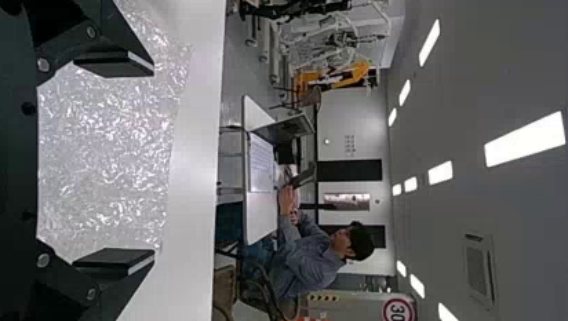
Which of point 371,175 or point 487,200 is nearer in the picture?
point 487,200

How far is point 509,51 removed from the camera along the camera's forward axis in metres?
2.849

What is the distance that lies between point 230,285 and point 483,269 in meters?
3.140

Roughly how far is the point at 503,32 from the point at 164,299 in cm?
374.7

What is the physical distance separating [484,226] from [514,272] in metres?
0.633

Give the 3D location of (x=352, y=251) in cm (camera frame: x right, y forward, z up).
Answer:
(40.1, 174.9, -53.5)

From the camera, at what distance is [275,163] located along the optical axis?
5.126 ft

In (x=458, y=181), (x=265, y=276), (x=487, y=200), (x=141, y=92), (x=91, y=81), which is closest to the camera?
(x=91, y=81)

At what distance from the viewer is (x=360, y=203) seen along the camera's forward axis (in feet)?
22.975

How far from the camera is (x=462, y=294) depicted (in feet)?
12.782

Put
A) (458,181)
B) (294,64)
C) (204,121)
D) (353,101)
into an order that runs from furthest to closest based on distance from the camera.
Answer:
(353,101), (294,64), (458,181), (204,121)

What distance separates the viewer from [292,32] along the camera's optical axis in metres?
4.996

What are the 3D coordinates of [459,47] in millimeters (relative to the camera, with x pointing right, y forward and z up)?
(2337, 3919, 1505)

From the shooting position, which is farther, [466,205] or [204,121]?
[466,205]

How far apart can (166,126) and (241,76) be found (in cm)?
293.7

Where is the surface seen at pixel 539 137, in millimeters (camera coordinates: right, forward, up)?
(2103, 2410, 193)

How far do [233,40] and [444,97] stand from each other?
324.1cm

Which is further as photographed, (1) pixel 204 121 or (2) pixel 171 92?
(1) pixel 204 121

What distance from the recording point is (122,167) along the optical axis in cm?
32.7

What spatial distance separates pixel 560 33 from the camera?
7.328 ft

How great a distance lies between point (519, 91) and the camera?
2711 mm

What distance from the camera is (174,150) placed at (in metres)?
0.483

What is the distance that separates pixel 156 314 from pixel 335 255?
1478 mm
